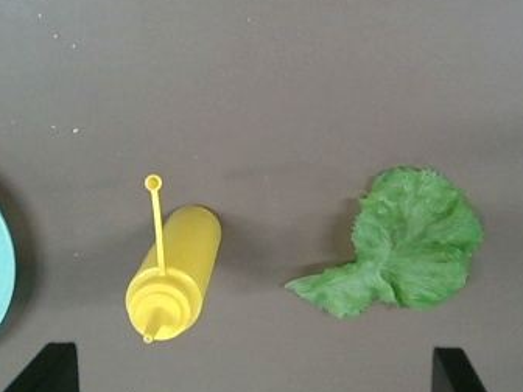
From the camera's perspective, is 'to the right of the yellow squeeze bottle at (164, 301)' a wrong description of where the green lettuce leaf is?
no
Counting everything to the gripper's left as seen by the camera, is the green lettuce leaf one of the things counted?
no
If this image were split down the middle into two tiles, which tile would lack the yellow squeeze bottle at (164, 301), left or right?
right
